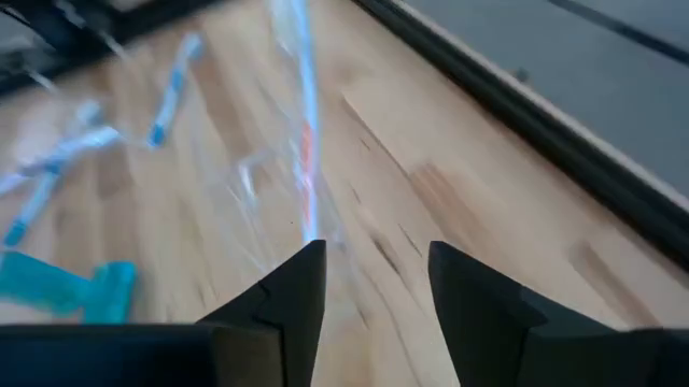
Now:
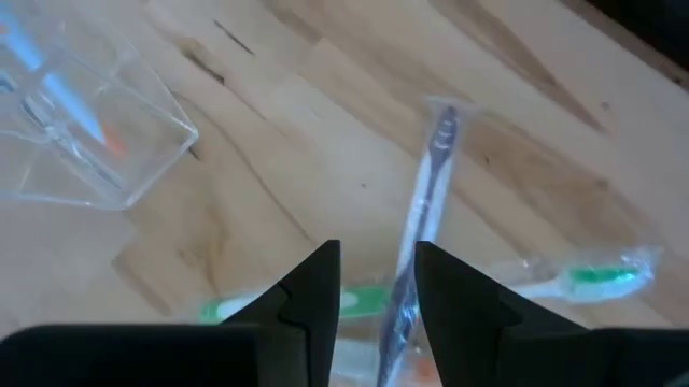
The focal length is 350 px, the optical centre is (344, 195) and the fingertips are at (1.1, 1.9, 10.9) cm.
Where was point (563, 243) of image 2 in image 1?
out of view
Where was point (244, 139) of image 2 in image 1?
[403, 320]
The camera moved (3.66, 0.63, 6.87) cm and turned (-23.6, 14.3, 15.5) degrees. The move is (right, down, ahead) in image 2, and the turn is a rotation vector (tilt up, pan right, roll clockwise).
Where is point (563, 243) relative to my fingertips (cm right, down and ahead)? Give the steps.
Match in image 1: out of view, so can't triangulate
Depth ≈ 15.4 cm
Right of the camera = (x - centre x) * depth / focal length = (563 - 344) * 15.4 / 350 = 9.6 cm
Down from the camera = (y - centre y) * depth / focal length = (243 - 195) * 15.4 / 350 = 2.1 cm
From the fingertips = (right, down, depth) - fingertips = (9.6, 2.1, 15.4) - (1.1, 1.9, 10.9) = (8.5, 0.2, 4.5) cm
Between the fingers? no
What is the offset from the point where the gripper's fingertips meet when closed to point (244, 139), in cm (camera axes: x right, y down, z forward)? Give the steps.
Match in image 1: (403, 320)
Lens distortion: small
Corrected for the turn = (403, 320) rotated by (23.6, -14.3, -15.5) degrees = (324, 164)
Disparity in x = 324 - 244 = 80 px
Pixels from centre = 324 - 344 = -20 px
Depth = (focal length * move right - pixels from centre * move ahead) / disparity = (350 * 3.66 - (-20) * 6.87) / 80 = (1281 - (-137.4)) / 80 = 1418.4 / 80 = 17.7 cm
Right of the camera = (x - centre x) * depth / focal length = (244 - 344) * 17.7 / 350 = -5.1 cm
Down from the camera = (y - centre y) * depth / focal length = (139 - 195) * 17.7 / 350 = -2.8 cm
From the fingertips = (right, down, depth) - fingertips = (-5.1, -2.8, 17.7) - (1.1, 1.9, 10.9) = (-6.2, -4.7, 6.8) cm
Between the fingers? no
